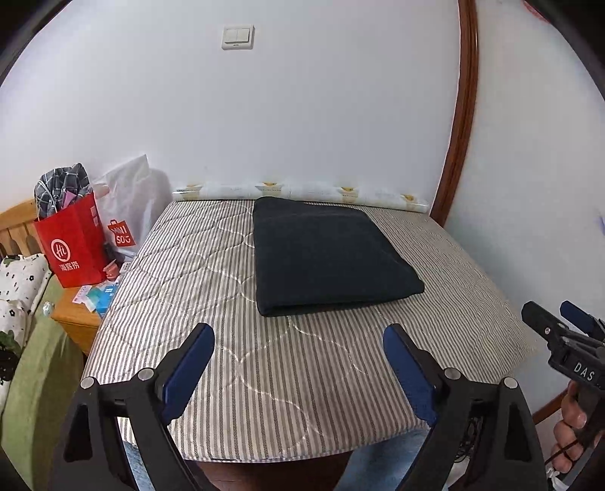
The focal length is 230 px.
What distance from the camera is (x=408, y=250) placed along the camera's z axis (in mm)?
571

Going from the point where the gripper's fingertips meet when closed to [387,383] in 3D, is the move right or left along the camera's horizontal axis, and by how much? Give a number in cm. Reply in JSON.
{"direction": "right", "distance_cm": 12.0}

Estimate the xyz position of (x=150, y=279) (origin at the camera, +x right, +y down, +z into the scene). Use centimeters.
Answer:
(-29.2, 3.5, 38.9)

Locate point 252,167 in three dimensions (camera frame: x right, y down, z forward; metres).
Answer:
(-0.151, -0.294, 0.678)

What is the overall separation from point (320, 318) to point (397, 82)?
0.762 m

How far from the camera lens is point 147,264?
42.0 centimetres

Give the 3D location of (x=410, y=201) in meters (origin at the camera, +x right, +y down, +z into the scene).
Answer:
(0.400, -0.219, 0.767)

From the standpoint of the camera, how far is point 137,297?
0.347m

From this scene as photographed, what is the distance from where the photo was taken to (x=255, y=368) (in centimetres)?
28.4

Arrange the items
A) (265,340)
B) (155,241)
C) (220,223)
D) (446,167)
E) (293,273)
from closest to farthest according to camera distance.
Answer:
(265,340), (293,273), (155,241), (220,223), (446,167)

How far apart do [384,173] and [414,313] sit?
549 millimetres

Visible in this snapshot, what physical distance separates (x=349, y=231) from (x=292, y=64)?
1.726 ft

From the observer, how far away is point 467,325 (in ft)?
1.223

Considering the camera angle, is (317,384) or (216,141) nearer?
(317,384)

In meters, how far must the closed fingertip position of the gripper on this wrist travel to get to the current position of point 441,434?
0.097

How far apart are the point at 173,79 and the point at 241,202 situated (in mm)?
466

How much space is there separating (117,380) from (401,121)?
97.2 cm

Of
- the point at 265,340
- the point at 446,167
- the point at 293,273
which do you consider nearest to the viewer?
the point at 265,340

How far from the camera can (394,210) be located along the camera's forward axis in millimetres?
774

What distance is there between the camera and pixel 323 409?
245 mm

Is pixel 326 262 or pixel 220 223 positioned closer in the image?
pixel 326 262

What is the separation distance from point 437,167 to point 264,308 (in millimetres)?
847

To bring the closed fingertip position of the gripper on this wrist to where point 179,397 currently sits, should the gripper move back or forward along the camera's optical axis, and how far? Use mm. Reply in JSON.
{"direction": "back", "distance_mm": 62}

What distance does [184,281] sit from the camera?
1.297 ft

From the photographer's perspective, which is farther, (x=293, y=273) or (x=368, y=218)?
(x=368, y=218)

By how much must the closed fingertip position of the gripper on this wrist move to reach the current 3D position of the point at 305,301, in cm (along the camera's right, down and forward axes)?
(0.8, 2.7, 22.5)

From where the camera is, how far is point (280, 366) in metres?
0.291
